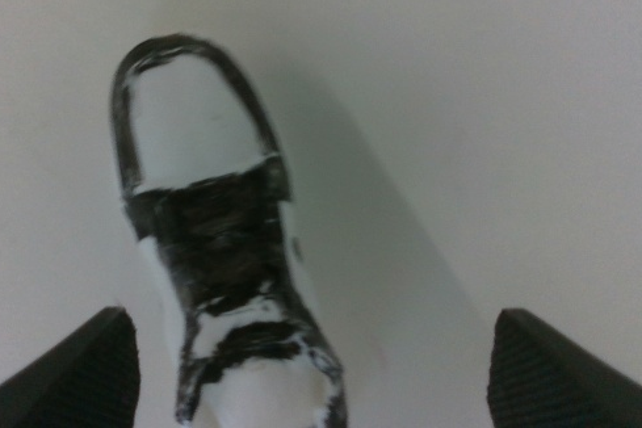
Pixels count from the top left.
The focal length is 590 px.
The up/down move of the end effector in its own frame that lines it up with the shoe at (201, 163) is 0.020 m up.
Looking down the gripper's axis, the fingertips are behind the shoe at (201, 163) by 0.065 m.
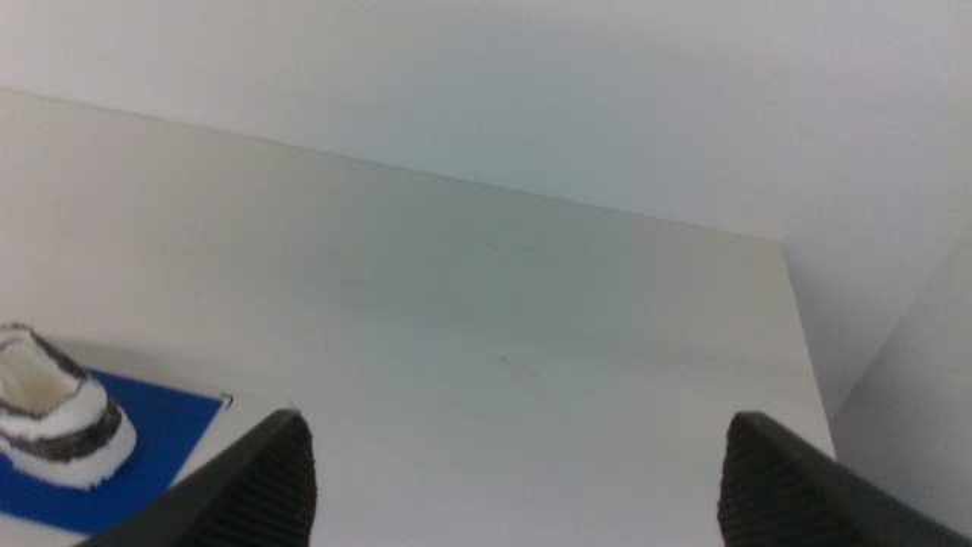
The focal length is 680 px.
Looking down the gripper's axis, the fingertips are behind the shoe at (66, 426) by 0.209 m.
